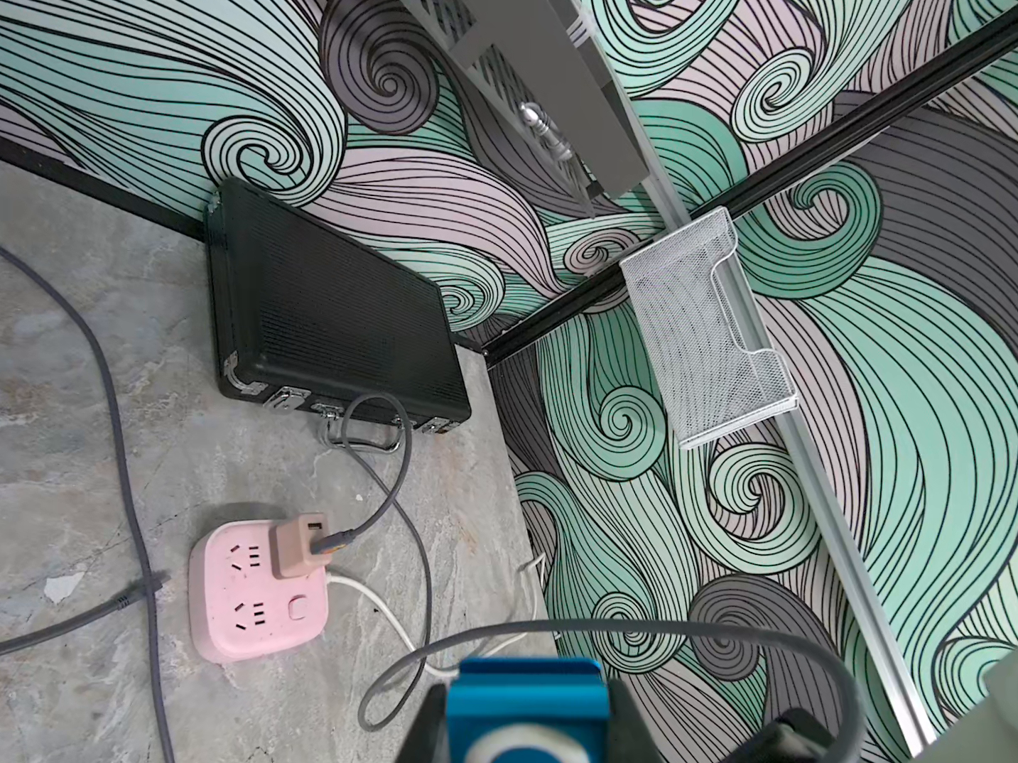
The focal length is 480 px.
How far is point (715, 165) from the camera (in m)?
0.644
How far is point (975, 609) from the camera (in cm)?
52.9
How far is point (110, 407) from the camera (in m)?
0.366
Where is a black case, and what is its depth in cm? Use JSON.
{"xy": [329, 323], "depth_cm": 49.4}
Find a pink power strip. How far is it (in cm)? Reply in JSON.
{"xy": [253, 613], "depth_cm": 36.9}
